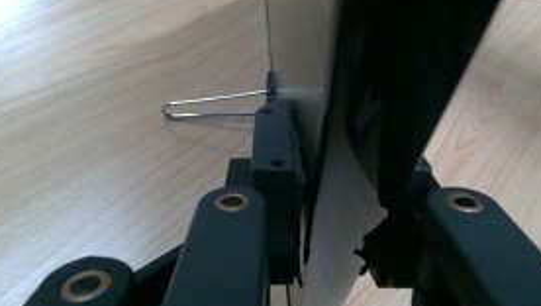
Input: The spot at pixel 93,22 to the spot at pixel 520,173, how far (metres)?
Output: Best guess: 0.354 metres.
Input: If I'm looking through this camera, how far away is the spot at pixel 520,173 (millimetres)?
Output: The depth is 345 millimetres.
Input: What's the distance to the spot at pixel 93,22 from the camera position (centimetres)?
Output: The camera is 30.6 centimetres from the spot at pixel 93,22.
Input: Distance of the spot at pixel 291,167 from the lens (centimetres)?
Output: It's about 8.5 centimetres away.
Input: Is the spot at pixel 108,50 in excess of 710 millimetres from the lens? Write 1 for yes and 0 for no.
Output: 0
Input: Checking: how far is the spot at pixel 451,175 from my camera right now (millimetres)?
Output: The spot at pixel 451,175 sits about 323 millimetres away.
